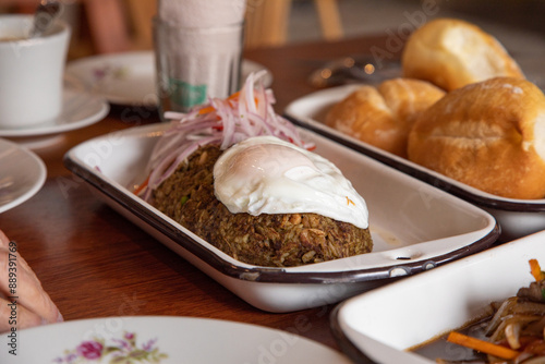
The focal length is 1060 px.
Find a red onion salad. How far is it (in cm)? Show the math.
Location: (218, 130)
Opposite edges: (135, 191), (273, 104)
Size in pixels = sqrt((273 - 135)^2 + (191 - 104)^2) = 163 px
Actual size ≈ 10.4 cm
Distance = focal length * actual size / size in pixels = 1060 * 10.4 / 163 = 67.6 cm
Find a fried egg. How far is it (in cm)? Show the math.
Location: (285, 182)
Opposite edges: (215, 165), (364, 202)
Size in pixels = sqrt((364 - 215)^2 + (202 - 165)^2) = 154 px
Actual size ≈ 8.6 cm
Distance = focal length * actual size / size in pixels = 1060 * 8.6 / 154 = 59.2 cm
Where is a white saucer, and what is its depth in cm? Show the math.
Location: (131, 75)
Opposite edges: (68, 75), (270, 75)
Size in pixels = 270 - 68 = 202 px
Actual size ≈ 18.2 cm
Distance = focal length * actual size / size in pixels = 1060 * 18.2 / 202 = 95.5 cm
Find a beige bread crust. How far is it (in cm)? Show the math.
Location: (456, 55)
Opposite edges: (403, 49), (516, 62)
Size in pixels = sqrt((516 - 403)^2 + (62 - 49)^2) = 114 px
Actual size ≈ 8.5 cm
Distance = focal length * actual size / size in pixels = 1060 * 8.5 / 114 = 79.0 cm
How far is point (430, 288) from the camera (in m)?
0.54
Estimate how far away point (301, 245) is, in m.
0.58
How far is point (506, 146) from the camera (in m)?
0.66
